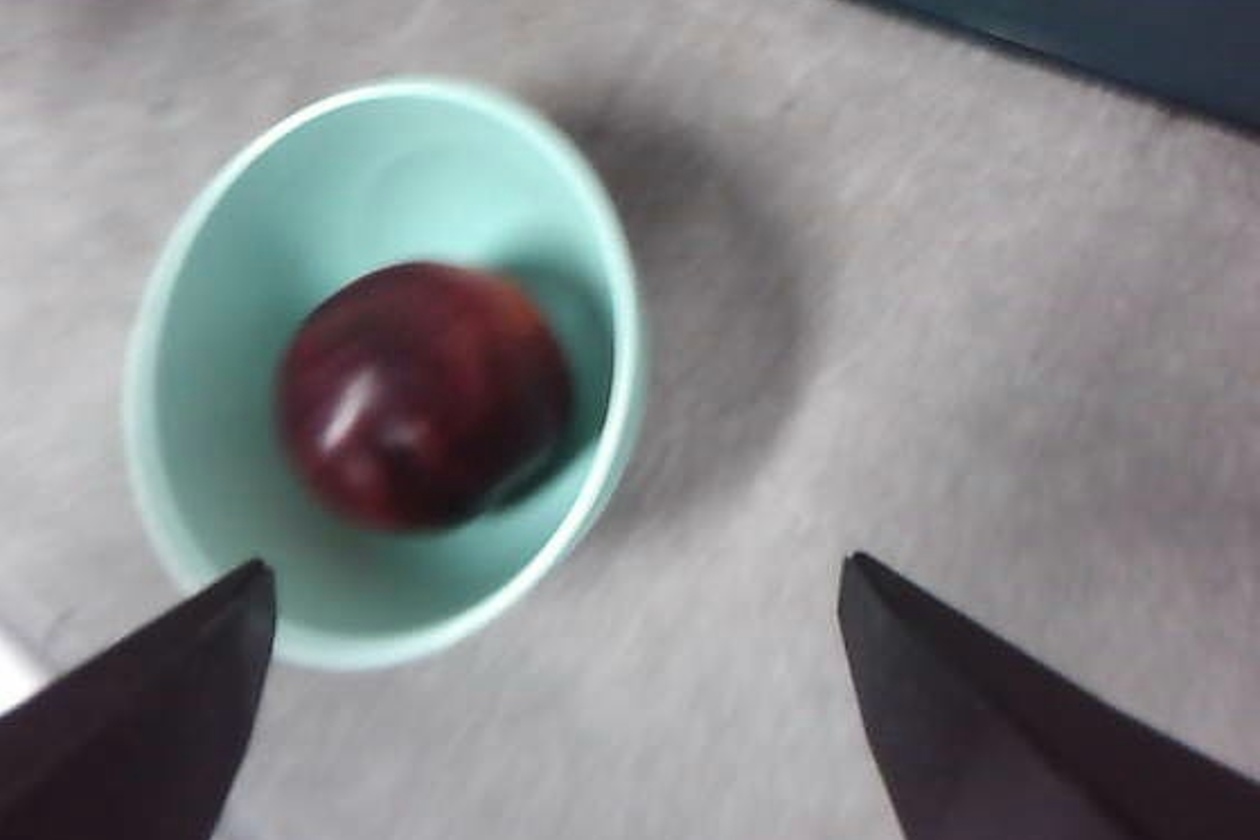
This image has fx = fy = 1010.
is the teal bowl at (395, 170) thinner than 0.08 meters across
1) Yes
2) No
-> 2) No
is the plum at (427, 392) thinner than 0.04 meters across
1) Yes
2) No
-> 2) No
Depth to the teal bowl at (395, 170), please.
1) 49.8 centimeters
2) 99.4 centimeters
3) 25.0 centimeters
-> 3) 25.0 centimeters
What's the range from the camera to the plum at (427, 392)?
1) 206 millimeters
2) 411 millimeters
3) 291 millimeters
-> 1) 206 millimeters
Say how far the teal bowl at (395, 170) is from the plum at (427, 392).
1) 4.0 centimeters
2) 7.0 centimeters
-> 2) 7.0 centimeters
